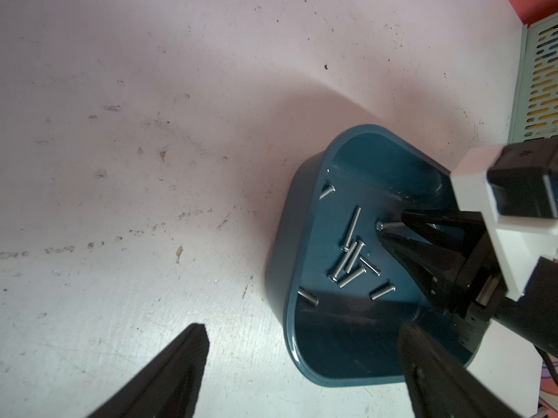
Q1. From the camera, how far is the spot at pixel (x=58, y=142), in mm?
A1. About 143 mm.

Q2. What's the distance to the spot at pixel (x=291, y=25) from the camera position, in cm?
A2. About 19.7 cm.

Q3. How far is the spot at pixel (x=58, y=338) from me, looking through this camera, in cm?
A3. About 14.6 cm.

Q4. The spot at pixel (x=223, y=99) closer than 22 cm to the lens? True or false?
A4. True.

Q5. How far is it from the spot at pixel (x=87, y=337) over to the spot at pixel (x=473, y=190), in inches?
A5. About 9.9 in.

